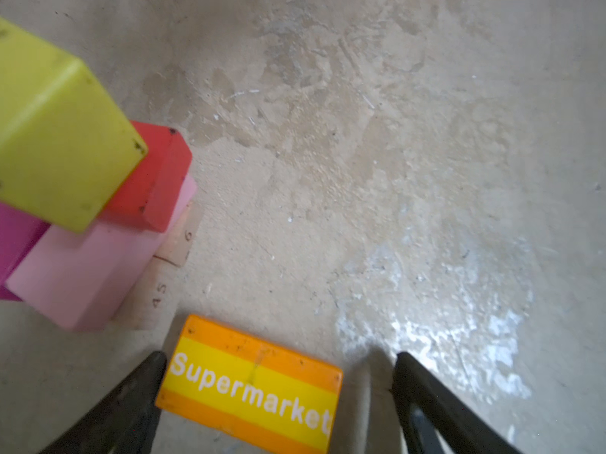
Which side of the yellow-green block at [17, 117] do I put my fingers on to slide it farther from the gripper, right or left, in the camera view? -> Right.
If a wipe transition reveals the image starting from the right edge, is the gripper revealed after or before the yellow-green block at [17, 117]? -> Before.
After mirroring the image top-to-bottom, on which side of the gripper, right or left, would the tower at [77, 220] sit? -> Left.
